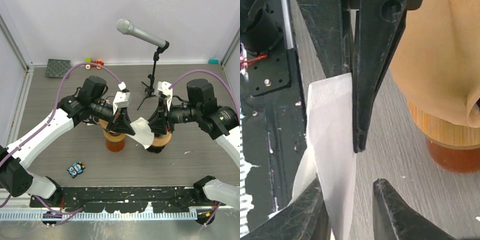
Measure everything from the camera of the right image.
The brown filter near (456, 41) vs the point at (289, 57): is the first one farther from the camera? no
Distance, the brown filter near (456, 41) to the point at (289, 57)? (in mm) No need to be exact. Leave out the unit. 335
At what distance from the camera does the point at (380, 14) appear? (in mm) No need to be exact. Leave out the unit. 141
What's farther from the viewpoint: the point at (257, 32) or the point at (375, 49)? point at (257, 32)
